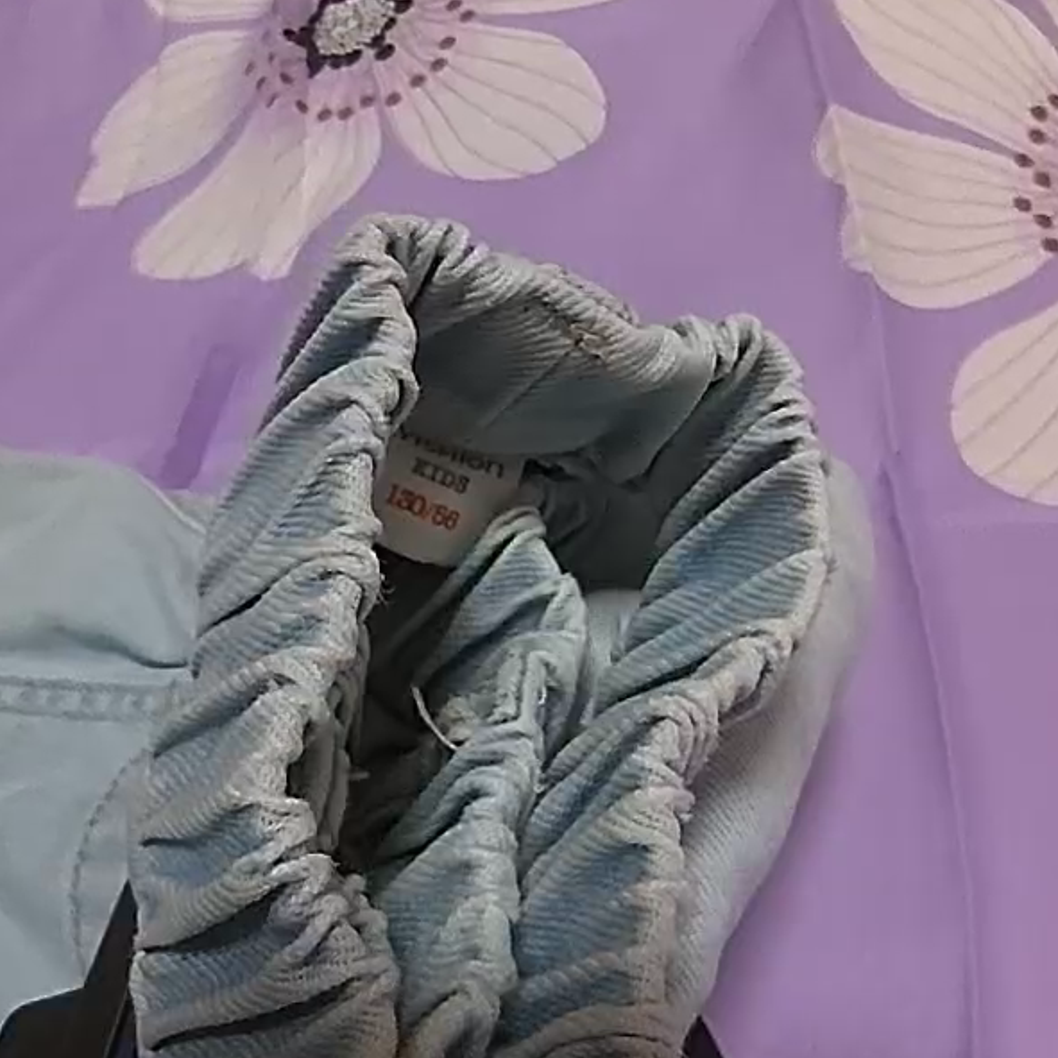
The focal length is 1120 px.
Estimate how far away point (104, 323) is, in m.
0.30
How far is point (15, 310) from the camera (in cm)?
31.5
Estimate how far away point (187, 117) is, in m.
0.35
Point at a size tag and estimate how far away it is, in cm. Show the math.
Position in the image: (444, 493)
Endpoints: (429, 564), (458, 448)
Size in the image = √((458 − 429)² + (564 − 448)²) = 120 px
Physical size ≈ 1.3 cm
Depth = focal length × physical size ÷ size in the image = 1120 × 1.3 ÷ 120 = 12.1 cm
